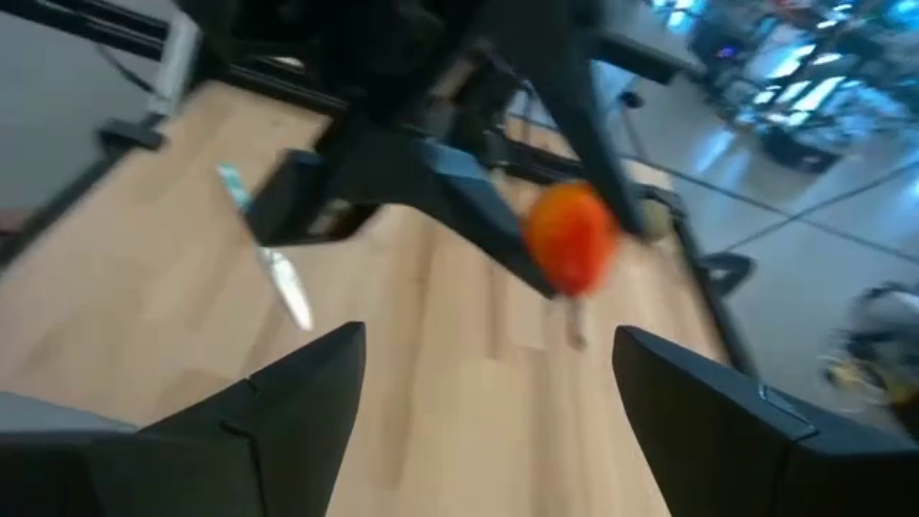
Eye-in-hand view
**Question:** how far is the hand from the orange-yellow fruit at the finger tips
**Answer:** 4.4 cm

